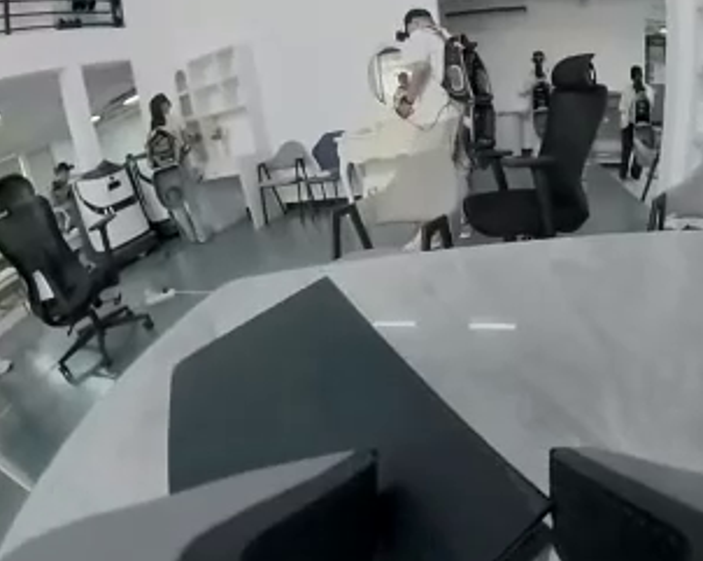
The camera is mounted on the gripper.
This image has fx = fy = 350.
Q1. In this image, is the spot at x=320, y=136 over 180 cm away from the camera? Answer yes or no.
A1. Yes

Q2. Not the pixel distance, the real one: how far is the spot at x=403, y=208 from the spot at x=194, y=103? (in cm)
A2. 366

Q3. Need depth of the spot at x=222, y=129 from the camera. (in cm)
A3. 396

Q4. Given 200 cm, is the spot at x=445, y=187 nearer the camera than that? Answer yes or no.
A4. Yes

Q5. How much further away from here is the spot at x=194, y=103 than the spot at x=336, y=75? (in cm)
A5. 53

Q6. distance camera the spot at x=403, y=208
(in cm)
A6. 137

